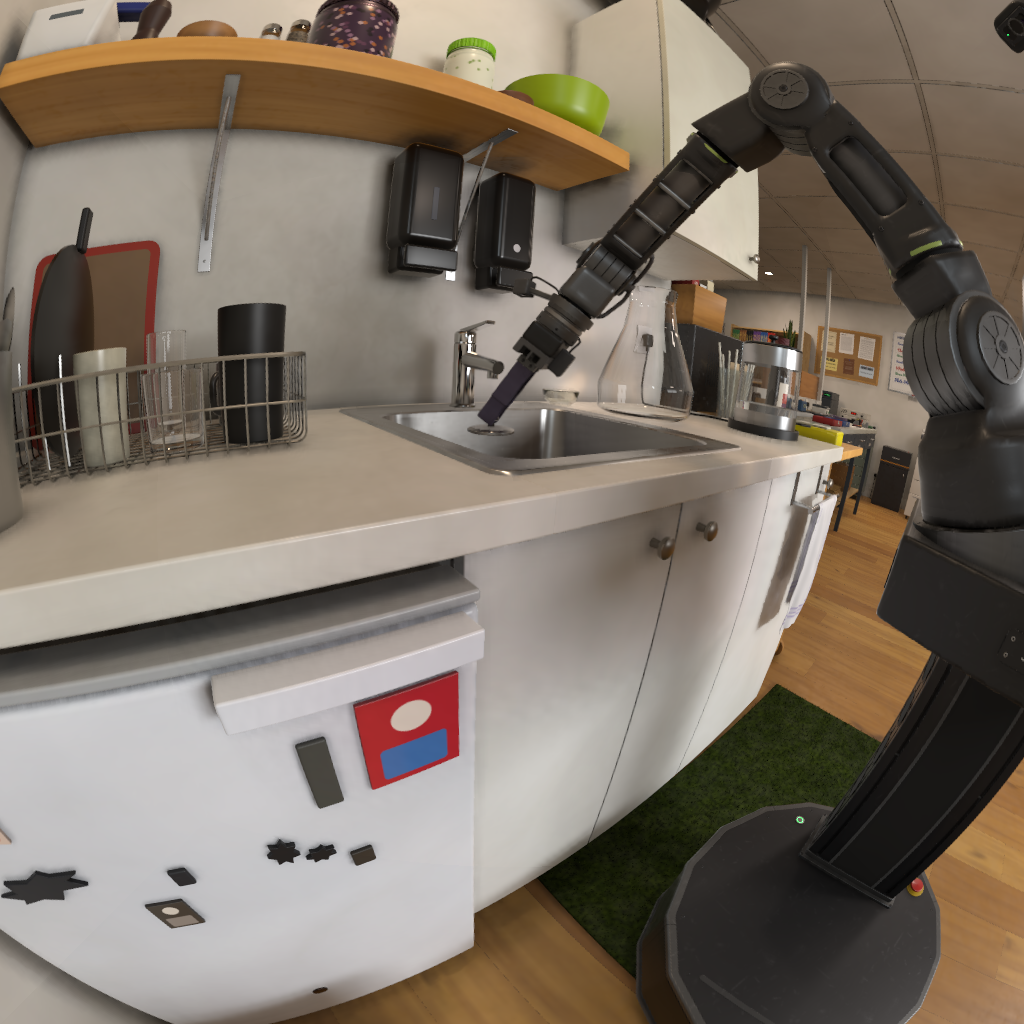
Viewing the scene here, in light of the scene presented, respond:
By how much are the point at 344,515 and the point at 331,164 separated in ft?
2.614

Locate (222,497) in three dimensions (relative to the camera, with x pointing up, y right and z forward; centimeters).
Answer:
(1.1, -21.8, 29.3)

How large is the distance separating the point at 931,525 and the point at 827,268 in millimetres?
4808

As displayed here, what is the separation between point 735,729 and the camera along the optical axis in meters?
1.198

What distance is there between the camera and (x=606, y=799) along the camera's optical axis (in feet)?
2.362

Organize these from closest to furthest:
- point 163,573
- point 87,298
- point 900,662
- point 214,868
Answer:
point 163,573
point 214,868
point 87,298
point 900,662

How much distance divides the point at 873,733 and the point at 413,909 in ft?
5.155

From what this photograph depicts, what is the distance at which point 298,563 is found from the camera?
242 mm

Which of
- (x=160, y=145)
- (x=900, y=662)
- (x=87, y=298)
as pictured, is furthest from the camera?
(x=900, y=662)

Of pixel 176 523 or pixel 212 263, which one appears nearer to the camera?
pixel 176 523

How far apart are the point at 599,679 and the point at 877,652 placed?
191.0 centimetres

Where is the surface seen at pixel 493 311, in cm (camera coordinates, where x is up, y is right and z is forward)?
(45.7, -4.2, 96.1)

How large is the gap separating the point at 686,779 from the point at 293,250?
154.3 cm

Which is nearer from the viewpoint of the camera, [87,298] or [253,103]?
[87,298]

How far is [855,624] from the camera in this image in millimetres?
1768

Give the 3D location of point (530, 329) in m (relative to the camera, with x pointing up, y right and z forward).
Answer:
(0.229, 0.023, 0.536)

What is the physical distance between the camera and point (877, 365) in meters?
4.014

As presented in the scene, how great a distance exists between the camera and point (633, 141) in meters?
0.755

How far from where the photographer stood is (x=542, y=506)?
345mm

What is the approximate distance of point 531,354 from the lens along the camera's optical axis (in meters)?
0.547

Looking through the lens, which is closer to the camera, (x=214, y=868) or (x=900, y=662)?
(x=214, y=868)

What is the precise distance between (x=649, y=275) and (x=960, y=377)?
46.50 inches

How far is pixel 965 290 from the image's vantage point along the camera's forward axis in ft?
0.678
